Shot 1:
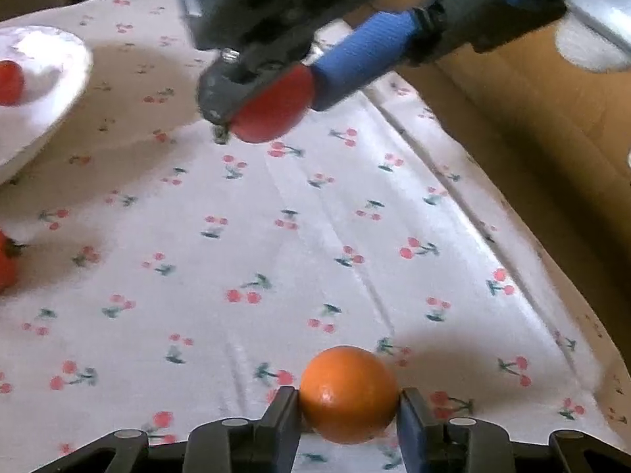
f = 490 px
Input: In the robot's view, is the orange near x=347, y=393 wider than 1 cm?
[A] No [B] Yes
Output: [B]
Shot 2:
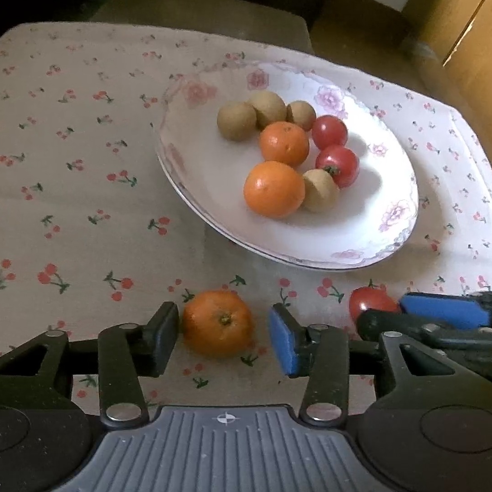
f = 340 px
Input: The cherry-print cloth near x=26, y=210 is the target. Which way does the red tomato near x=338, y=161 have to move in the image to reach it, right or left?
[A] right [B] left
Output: [B]
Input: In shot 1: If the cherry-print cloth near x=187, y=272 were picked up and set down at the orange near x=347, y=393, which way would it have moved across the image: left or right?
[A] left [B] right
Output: [B]
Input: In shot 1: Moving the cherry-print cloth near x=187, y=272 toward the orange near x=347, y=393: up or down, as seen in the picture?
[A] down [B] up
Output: [A]
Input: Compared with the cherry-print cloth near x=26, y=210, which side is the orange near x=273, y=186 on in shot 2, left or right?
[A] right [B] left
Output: [A]
